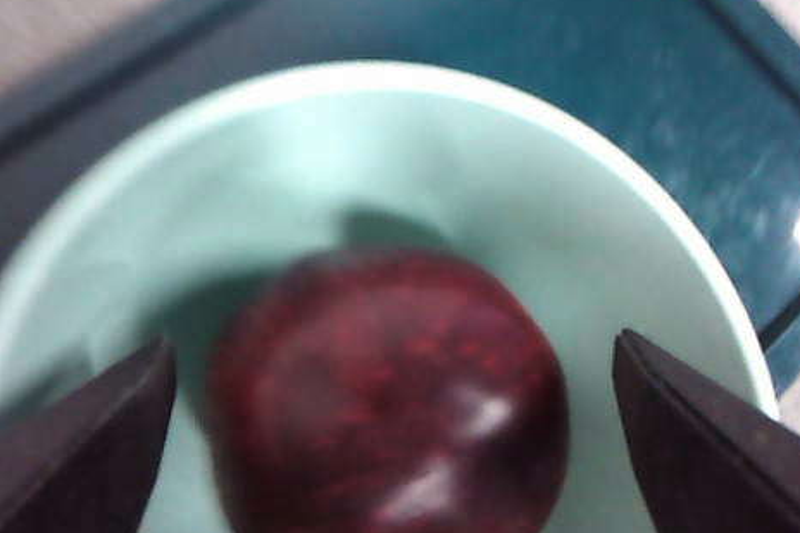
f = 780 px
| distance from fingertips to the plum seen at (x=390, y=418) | 1.2 cm |
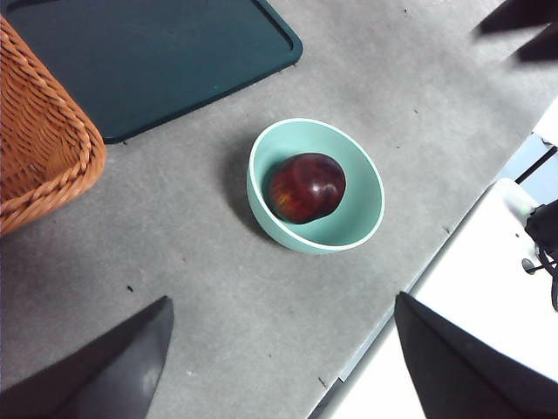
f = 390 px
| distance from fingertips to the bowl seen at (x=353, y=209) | 24.1 cm |
